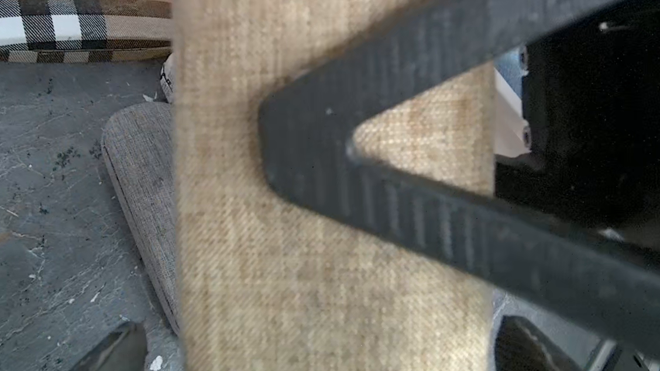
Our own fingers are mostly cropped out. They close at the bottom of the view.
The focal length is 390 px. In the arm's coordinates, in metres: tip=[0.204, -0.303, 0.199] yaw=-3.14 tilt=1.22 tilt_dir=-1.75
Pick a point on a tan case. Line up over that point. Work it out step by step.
Tan case: at (325, 308)
Spot straight below the gripper: (323, 350)
Gap right in the picture ≈ -0.015 m
Gap up in the picture ≈ -0.001 m
Picture right, in the arm's axes = (cos(yaw), sin(yaw)) = (cos(-3.14), sin(-3.14)) = (-1.000, -0.002)
Picture up, in the arm's axes = (-sin(yaw), cos(yaw)) = (0.002, -1.000)
Move = gap right · picture right + gap up · picture up = -0.015 · (-1.000, -0.002) + (-0.001) · (0.002, -1.000) = (0.015, 0.001) m
New position = tip + move = (0.204, -0.303) + (0.015, 0.001) = (0.219, -0.302) m
Distance to move = √(0.015² + 0.001²) = 0.015 m
Lined up before the move (within 0.02 m)? 0.015 < 0.02, so yes
